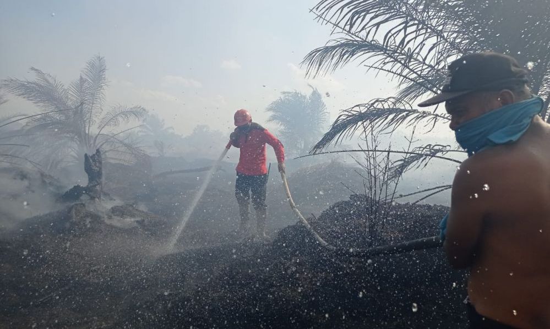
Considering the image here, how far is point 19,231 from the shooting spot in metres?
6.13

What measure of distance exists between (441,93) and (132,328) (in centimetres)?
341

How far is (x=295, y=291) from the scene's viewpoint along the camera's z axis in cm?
299

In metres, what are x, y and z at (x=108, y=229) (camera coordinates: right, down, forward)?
(-3.84, 1.51, 6.84)

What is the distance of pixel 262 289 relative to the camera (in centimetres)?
315

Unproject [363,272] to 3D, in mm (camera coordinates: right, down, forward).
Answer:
(907, 1107, 3031)

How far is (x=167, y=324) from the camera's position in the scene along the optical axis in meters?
2.94

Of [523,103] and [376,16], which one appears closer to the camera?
[523,103]

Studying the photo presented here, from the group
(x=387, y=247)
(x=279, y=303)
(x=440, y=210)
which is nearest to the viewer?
(x=387, y=247)

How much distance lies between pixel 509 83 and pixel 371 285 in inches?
87.3

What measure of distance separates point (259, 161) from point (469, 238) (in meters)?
4.99

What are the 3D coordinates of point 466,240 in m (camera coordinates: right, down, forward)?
(0.84, 0.34, 1.31)

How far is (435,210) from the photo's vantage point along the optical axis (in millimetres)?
4645

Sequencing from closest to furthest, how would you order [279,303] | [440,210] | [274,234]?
[279,303] < [440,210] < [274,234]

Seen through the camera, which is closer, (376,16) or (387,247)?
(387,247)

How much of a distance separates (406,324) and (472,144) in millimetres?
1845

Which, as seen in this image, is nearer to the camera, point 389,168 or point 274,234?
point 389,168

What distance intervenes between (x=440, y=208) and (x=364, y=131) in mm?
2829

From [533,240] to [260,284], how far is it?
103 inches

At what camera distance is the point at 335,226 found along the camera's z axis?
4.66 m

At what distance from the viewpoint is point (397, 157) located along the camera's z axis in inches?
202

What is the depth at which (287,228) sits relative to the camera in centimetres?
506

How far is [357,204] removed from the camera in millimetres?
5656
